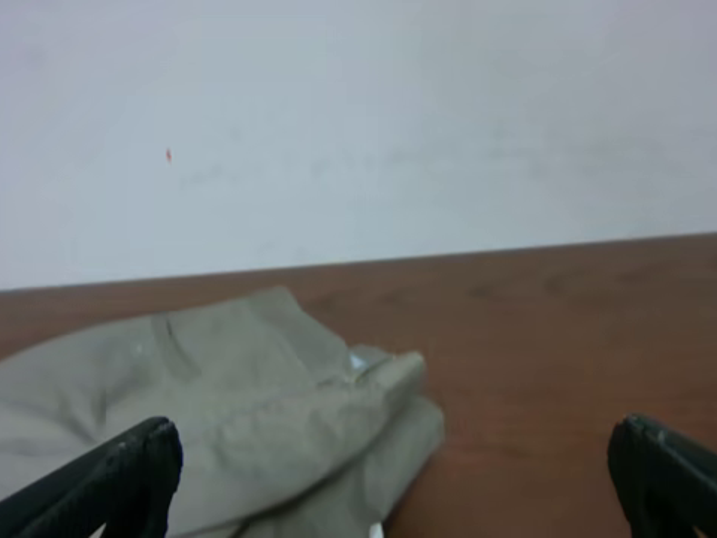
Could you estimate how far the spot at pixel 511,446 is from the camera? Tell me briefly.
Looks like 390 millimeters.
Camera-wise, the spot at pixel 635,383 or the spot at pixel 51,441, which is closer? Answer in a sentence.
I'd say the spot at pixel 51,441.
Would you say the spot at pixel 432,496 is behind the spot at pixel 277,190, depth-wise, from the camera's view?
No.
